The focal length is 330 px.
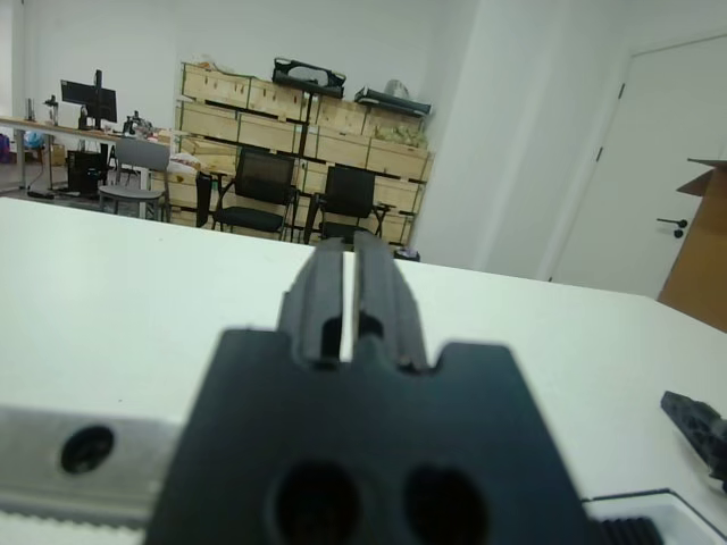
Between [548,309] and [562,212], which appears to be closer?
[548,309]

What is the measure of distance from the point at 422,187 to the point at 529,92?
102.5 cm

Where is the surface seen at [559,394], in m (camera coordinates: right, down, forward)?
(0.207, 0.117, 0.324)

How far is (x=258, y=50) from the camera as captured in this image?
114.54 inches

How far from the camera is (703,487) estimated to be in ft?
0.756

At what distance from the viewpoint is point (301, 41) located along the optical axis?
290.8 centimetres

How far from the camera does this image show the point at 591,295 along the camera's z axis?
706 mm

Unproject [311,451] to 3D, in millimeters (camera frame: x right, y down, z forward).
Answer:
(-5, 24, 46)

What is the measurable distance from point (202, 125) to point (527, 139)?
8.709 ft

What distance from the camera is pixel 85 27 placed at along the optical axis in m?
3.105

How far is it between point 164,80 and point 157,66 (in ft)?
0.430

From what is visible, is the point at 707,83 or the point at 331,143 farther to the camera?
the point at 331,143

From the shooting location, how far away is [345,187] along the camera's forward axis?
107.80 inches

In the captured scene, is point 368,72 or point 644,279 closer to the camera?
point 644,279

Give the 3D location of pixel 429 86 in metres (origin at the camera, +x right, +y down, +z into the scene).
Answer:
(0.729, -1.650, 2.933)

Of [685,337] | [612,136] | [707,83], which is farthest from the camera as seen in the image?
[612,136]

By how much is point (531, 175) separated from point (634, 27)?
3.708 ft

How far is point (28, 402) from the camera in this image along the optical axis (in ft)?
0.630

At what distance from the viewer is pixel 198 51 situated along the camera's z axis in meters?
2.922

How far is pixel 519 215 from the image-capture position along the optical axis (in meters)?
2.689

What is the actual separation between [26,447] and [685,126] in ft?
9.284

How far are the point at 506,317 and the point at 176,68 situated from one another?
3.579m

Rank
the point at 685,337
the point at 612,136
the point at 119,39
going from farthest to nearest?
the point at 119,39
the point at 612,136
the point at 685,337
